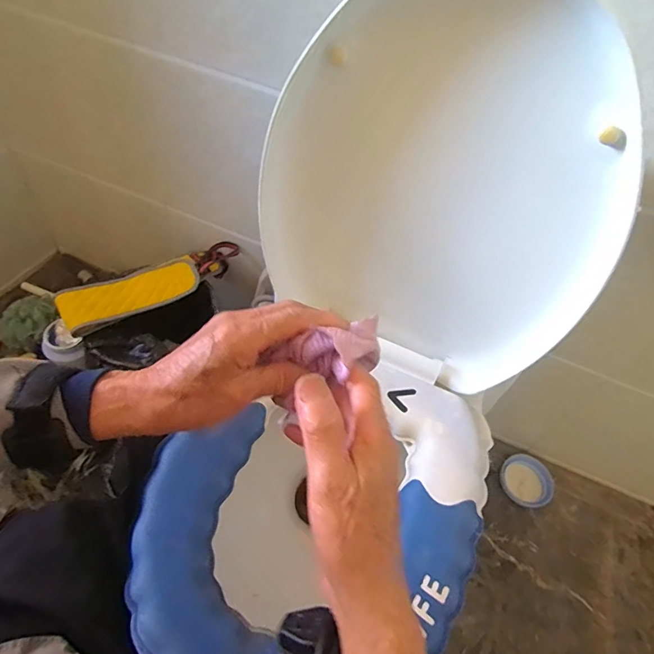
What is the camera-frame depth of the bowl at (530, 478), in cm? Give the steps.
Edges: (525, 454), (525, 508)
Actual size across the view ≈ 11.6 cm
Size in the image = 508 - 454 = 54 px
Focal length ≈ 450 px
Depth = focal length × actual size / size in the image = 450 × 11.6 / 54 = 96.7 cm
